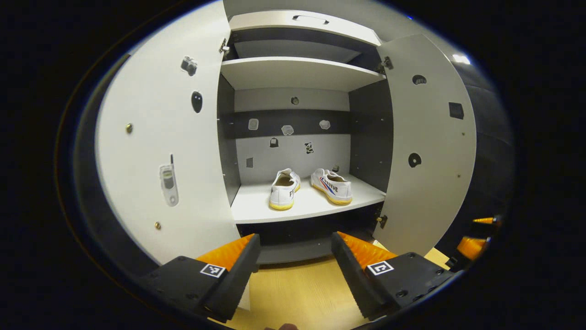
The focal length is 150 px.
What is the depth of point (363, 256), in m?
0.083
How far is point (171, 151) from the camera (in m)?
0.115
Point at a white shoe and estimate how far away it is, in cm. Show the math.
Pixel: (279, 191)
Endpoints: (272, 184), (294, 193)
Size in the image = √((294 - 272)² + (193 - 184)²) = 24 px
Physical size ≈ 6.4 cm
Distance from the camera = focal length × physical size / size in the image = 150 × 6.4 / 24 = 40.0 cm
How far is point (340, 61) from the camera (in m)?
0.436
